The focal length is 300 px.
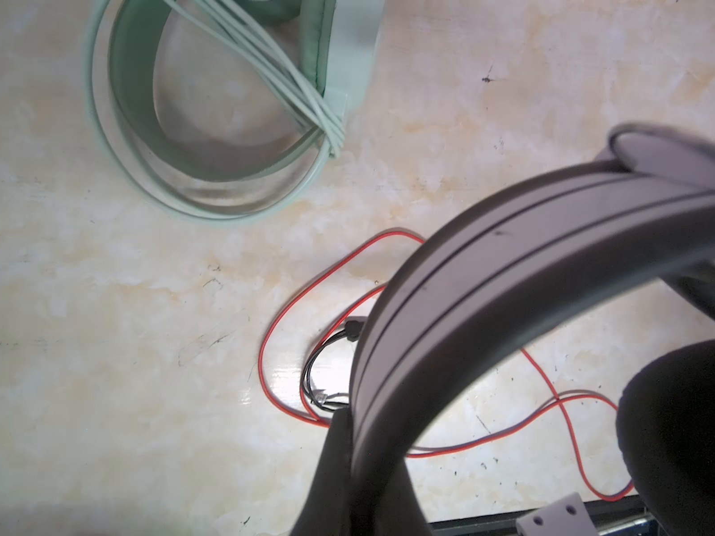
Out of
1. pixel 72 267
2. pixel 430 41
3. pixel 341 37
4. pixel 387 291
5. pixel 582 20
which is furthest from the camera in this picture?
pixel 582 20

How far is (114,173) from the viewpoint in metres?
0.24

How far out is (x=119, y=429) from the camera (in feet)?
0.85

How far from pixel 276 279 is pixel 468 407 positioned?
0.739 ft

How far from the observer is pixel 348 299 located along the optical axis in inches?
10.92

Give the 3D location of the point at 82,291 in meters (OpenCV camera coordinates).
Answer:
(-0.223, 0.018, 0.242)

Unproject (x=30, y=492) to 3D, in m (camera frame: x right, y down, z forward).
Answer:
(-0.268, 0.172, 0.253)

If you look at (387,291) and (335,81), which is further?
(335,81)

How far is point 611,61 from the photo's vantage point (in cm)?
29.6

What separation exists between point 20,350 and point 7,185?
0.12 m

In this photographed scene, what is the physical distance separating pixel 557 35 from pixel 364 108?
0.20 metres

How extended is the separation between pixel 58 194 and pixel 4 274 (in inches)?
2.80

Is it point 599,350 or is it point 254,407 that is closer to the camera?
point 254,407

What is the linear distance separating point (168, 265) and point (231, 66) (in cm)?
16.3

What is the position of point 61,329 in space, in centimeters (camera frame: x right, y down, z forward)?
(-23.9, 4.6, 24.3)

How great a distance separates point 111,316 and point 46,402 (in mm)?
82

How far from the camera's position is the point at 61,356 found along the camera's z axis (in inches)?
9.65

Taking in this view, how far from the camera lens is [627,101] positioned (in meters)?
0.30

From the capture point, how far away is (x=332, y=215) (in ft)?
0.88

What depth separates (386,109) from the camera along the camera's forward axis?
10.43 inches

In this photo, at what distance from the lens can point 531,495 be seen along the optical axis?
13.07 inches

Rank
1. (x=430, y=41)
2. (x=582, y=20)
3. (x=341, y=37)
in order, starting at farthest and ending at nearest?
(x=582, y=20) > (x=430, y=41) > (x=341, y=37)
